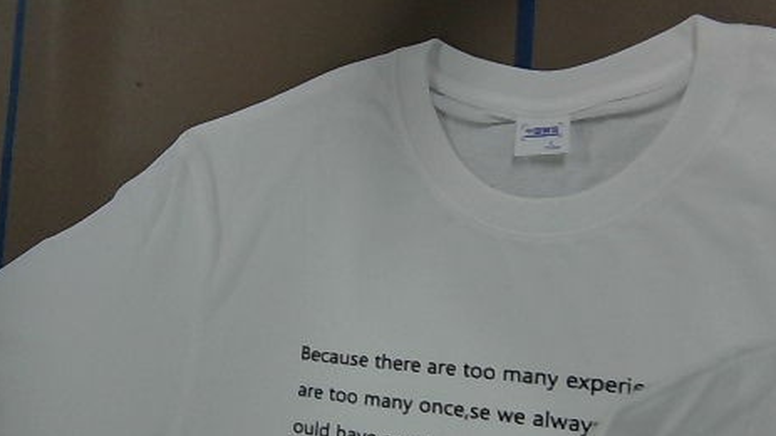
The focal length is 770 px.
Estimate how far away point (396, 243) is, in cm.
47.0
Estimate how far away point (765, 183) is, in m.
0.398
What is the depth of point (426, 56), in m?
0.473
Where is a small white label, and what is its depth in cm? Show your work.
Location: (540, 136)
Edge pixels: (517, 137), (569, 137)
Apparent span = 569 - 517 = 52 px
True span ≈ 2.9 cm
Distance from the camera = focal length × true span / apparent span = 770 × 2.9 / 52 = 42.9 cm
